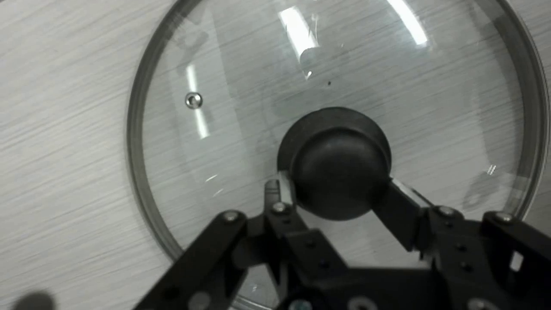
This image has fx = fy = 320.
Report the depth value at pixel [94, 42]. 0.207 metres
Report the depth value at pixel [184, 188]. 0.220 metres
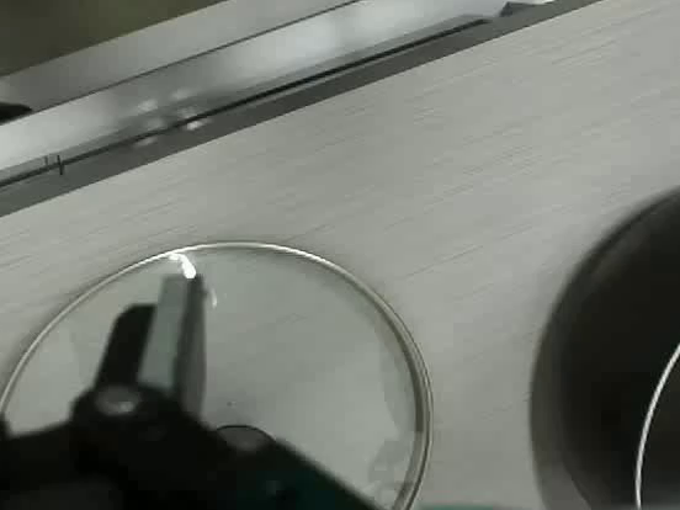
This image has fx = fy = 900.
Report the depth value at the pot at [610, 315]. 0.517 metres
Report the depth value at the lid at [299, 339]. 0.506 metres
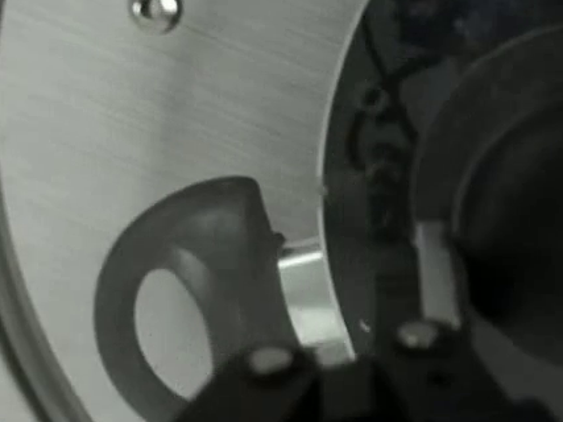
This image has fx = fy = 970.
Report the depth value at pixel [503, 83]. 0.162 metres
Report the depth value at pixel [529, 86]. 0.158 metres
